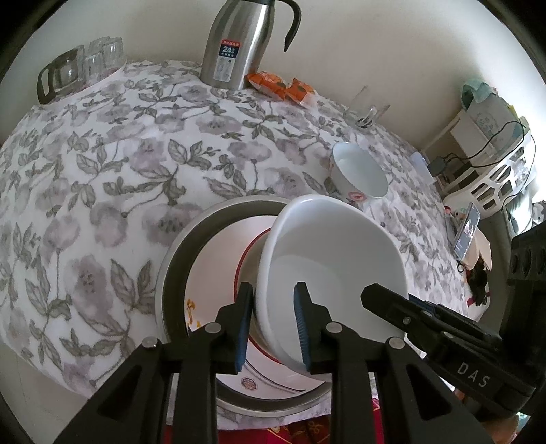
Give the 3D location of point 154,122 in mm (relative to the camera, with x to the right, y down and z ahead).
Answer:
(-193, -185, 268)

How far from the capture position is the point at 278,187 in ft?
0.950

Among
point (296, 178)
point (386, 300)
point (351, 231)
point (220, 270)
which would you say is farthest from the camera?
point (296, 178)

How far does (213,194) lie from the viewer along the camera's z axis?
0.250m

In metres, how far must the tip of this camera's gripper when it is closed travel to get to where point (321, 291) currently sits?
0.055

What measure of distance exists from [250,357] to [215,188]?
199 mm

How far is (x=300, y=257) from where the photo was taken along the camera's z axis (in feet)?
0.544

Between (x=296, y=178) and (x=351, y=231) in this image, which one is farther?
(x=296, y=178)

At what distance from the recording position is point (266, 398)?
143mm

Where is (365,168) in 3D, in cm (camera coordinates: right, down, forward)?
(16.9, -12.1, 33.7)

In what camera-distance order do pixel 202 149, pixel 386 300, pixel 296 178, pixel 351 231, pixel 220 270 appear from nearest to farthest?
pixel 386 300
pixel 351 231
pixel 220 270
pixel 202 149
pixel 296 178

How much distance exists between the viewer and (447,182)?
0.657m

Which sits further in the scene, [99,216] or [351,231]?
[99,216]

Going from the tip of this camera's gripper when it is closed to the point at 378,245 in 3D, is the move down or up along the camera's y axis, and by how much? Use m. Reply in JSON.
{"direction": "up", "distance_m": 0.027}

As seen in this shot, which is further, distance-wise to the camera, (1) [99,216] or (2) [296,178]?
(2) [296,178]

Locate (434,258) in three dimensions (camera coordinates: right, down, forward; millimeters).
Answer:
(375, 52, 376)

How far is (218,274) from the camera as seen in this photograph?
0.179 m

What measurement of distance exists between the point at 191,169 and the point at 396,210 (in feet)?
1.263

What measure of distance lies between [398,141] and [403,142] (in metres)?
0.052

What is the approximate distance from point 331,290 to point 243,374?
110 mm

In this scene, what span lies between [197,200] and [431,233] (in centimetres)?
51.0

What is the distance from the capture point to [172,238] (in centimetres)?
21.3

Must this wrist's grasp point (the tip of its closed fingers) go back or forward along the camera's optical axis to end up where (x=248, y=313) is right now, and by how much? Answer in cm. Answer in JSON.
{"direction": "back", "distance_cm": 3.6}

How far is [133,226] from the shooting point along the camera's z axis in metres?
0.200

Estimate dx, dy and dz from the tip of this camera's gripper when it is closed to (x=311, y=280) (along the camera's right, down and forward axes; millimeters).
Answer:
(32, 2, 35)

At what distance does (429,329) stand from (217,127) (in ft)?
1.199

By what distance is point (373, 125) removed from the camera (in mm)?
534
